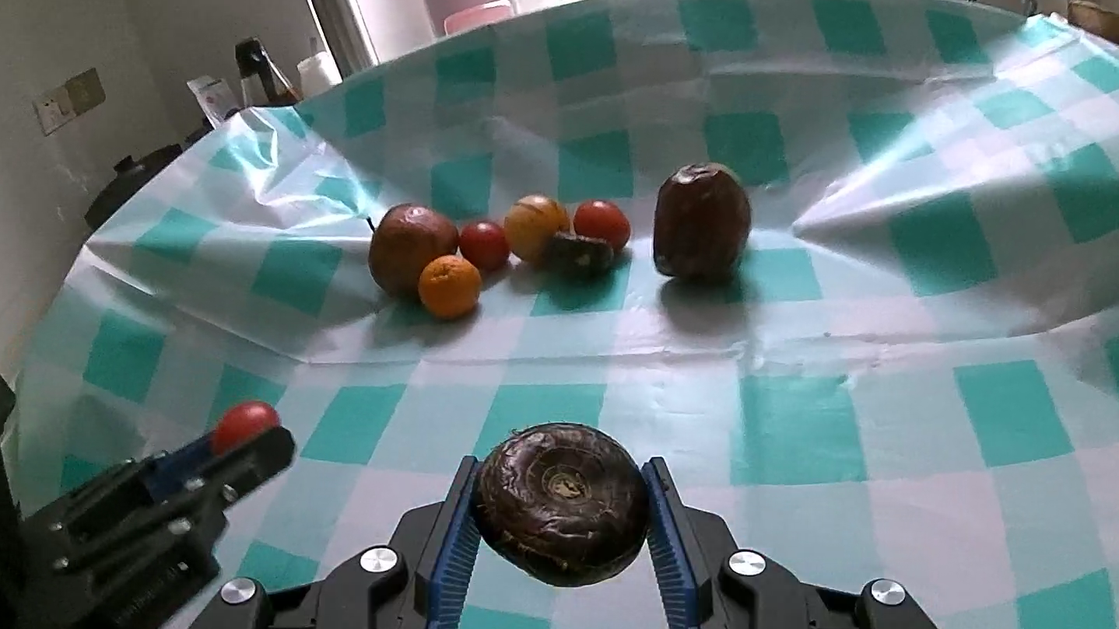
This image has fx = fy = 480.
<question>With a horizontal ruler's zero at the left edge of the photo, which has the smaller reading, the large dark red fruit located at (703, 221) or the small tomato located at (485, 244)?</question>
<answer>the small tomato</answer>
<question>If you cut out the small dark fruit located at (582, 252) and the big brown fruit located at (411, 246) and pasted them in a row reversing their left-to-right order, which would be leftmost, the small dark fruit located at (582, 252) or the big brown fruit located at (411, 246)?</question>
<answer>the small dark fruit</answer>
